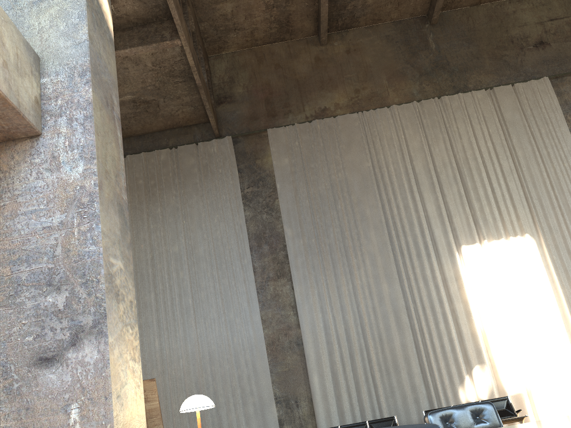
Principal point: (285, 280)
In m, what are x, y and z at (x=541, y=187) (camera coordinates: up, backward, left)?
(2.32, -12.27, -6.40)

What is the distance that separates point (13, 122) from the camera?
347 centimetres

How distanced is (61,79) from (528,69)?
1347 centimetres

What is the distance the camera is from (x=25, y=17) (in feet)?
13.1

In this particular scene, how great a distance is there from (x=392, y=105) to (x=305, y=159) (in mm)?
2901

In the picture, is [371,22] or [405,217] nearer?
[405,217]

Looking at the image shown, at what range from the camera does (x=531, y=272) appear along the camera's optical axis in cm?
1166

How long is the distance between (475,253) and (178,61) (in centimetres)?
836

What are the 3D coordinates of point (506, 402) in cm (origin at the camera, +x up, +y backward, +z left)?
(-254, -1016, -457)

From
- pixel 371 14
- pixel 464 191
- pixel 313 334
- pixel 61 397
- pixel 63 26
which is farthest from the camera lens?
pixel 371 14

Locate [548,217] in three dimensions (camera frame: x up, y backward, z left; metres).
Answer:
(1.54, -12.02, -6.45)

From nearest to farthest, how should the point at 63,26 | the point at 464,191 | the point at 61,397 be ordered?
the point at 61,397 < the point at 63,26 < the point at 464,191

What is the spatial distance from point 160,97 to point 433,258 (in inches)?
311

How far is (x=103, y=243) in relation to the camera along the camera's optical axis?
11.2ft

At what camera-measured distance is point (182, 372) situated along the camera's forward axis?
11.6 meters

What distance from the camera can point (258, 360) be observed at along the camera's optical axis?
11494mm

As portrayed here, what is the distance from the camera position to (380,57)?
13849 millimetres

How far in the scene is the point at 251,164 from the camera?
13160 mm

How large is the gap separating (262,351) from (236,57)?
8.60m

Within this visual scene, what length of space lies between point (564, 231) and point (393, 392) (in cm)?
574

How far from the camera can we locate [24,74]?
11.6 ft

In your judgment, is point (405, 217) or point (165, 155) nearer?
point (405, 217)
